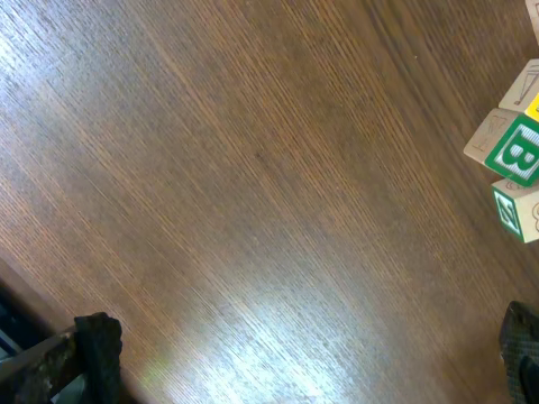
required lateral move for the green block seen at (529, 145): right
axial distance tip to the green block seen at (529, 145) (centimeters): 11.1
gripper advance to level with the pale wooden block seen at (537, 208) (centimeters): 10.6
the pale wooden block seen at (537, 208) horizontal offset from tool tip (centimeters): right: 13.1
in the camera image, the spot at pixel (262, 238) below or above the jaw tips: above
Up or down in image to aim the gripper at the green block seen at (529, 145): up
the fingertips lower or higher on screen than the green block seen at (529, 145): lower
